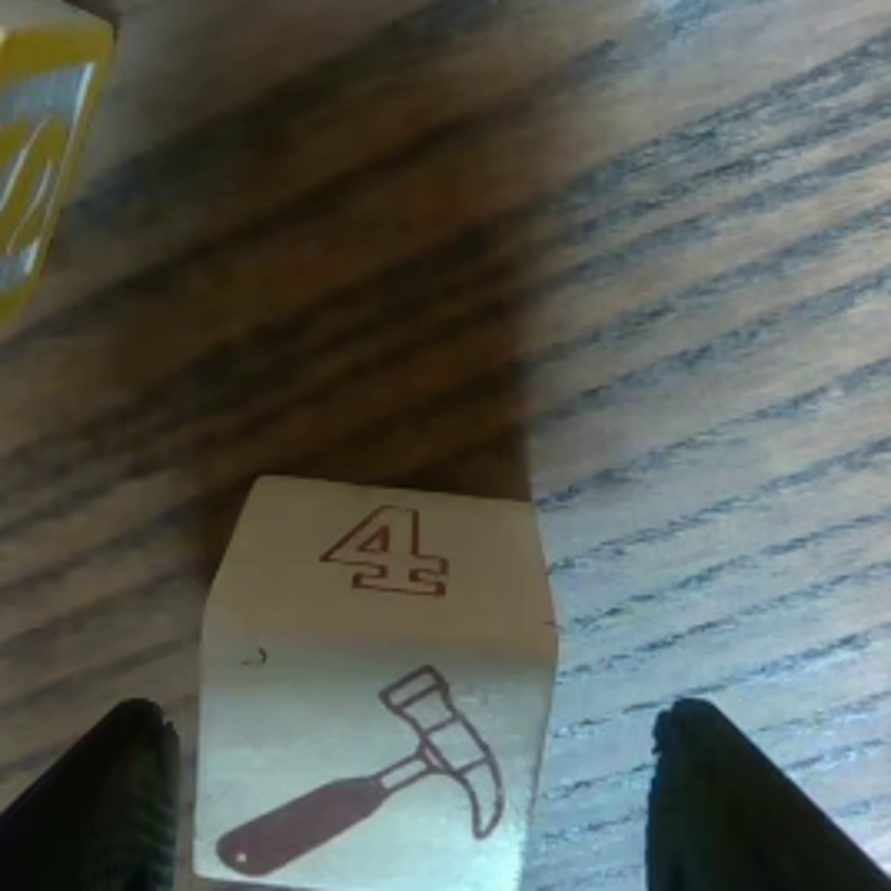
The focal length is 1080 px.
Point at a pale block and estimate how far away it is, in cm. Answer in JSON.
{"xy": [374, 693], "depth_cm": 9.0}
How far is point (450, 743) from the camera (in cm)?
9.1
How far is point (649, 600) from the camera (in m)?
0.12
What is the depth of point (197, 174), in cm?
10.9
